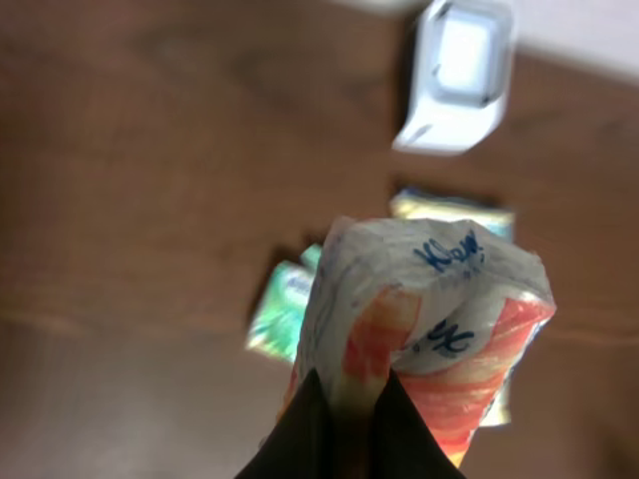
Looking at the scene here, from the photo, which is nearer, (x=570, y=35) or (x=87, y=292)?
(x=87, y=292)

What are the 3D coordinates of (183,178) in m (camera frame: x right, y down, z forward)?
(-0.118, -0.053, 0.385)

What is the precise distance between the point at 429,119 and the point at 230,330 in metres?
0.26

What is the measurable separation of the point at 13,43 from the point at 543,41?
1.733ft

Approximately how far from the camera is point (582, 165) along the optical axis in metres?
0.50

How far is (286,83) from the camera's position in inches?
16.45

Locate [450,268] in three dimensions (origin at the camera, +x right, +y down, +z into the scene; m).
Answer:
(0.028, 0.006, 0.090)

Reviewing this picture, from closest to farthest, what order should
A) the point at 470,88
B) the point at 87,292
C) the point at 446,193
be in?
the point at 87,292 < the point at 470,88 < the point at 446,193

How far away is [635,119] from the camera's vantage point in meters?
0.53

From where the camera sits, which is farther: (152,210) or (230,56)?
(230,56)

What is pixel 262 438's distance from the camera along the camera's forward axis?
1.232ft

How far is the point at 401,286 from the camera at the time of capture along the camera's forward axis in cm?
8.1

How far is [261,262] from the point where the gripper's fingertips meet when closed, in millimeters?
303

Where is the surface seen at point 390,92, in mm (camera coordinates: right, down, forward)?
(74, -152, 445)

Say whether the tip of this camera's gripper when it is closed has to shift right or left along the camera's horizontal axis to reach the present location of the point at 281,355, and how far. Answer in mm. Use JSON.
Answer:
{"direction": "left", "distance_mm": 35}

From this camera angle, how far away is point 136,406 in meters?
0.36

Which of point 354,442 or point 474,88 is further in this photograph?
point 474,88

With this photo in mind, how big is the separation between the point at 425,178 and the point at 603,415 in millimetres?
335

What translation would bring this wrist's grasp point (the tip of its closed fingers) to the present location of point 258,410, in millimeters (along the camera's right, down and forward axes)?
(-57, 115, 283)

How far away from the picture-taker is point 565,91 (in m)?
0.50

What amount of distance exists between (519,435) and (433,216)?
0.25 metres

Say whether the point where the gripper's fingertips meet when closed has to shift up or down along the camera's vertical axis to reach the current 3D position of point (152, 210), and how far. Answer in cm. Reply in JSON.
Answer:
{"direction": "up", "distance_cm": 5.8}

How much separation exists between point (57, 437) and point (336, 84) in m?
0.39

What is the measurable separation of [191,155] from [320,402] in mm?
347

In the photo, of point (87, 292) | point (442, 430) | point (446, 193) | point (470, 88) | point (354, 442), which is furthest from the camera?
point (446, 193)

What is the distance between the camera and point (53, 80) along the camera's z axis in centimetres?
36.9

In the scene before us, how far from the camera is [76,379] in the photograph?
1.141 feet
